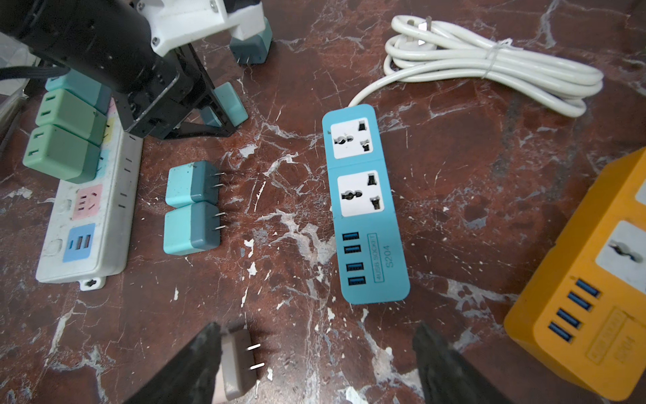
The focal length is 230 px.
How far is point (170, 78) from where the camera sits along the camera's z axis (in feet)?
0.564

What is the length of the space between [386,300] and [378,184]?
0.272 ft

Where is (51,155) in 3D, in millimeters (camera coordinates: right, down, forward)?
(-256, -44, 221)

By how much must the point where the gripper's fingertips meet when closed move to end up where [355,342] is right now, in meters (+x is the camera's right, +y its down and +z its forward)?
(0.032, 0.055, 0.090)

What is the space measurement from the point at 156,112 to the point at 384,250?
8.05 inches

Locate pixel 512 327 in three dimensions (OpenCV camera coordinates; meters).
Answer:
(0.140, 0.081, 0.160)

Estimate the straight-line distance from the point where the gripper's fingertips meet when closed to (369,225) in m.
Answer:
0.100

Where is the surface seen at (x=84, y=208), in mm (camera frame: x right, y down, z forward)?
(-251, 5, 247)

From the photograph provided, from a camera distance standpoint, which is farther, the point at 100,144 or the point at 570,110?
the point at 100,144

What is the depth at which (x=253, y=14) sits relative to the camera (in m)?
0.186

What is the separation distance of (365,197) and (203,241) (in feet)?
0.497

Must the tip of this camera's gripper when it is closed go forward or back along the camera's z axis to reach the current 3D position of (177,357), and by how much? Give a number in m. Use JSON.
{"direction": "back", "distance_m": 0.021}

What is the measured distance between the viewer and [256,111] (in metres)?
0.275

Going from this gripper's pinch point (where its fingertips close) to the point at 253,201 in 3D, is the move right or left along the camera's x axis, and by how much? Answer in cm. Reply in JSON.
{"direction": "left", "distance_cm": 6.6}

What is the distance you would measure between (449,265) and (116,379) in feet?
1.050

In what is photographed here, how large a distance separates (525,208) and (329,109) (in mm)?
200

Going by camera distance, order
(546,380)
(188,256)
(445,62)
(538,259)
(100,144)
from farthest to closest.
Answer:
1. (100,144)
2. (188,256)
3. (445,62)
4. (538,259)
5. (546,380)

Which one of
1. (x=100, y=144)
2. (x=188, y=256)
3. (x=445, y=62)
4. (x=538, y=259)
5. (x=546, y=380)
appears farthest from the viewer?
(x=100, y=144)

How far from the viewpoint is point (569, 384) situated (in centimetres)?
15.2

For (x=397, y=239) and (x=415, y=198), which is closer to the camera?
(x=397, y=239)

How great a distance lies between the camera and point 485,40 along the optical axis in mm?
207

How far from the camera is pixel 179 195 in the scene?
229 mm

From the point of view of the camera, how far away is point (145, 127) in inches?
7.30

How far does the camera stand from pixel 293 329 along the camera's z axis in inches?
7.76

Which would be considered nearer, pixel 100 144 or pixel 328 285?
pixel 328 285

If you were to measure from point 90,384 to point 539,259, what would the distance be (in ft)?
1.361

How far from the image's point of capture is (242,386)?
0.559ft
